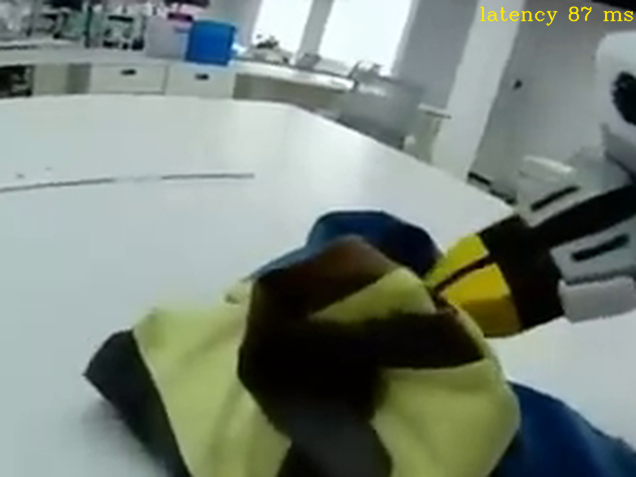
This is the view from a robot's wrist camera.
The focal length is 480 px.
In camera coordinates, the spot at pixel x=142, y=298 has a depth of 27 centimeters.
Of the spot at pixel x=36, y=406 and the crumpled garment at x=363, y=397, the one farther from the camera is the spot at pixel x=36, y=406.
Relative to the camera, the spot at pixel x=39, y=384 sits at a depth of 18 centimeters.
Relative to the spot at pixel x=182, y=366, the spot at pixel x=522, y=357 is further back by 14 centimeters.
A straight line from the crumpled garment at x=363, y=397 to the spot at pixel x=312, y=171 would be 51 centimeters long.
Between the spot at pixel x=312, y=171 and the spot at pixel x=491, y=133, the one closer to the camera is the spot at pixel x=312, y=171.
